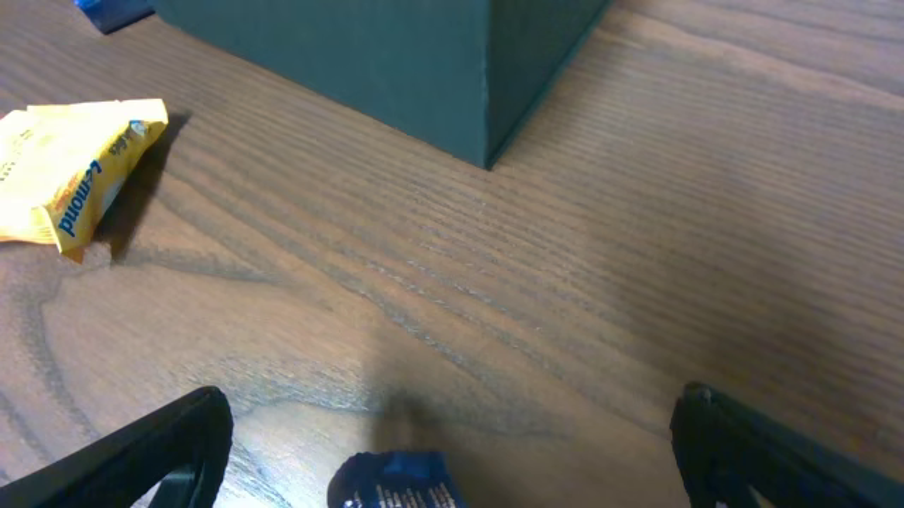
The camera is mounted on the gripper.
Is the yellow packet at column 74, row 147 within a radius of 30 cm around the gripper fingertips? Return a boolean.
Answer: true
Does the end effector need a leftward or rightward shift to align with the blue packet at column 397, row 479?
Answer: left
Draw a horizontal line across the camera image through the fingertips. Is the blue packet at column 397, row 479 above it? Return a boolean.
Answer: false
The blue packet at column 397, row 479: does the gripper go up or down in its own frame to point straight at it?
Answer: down
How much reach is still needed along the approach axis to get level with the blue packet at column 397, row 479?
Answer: about 12 mm
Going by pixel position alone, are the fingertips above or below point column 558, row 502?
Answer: above
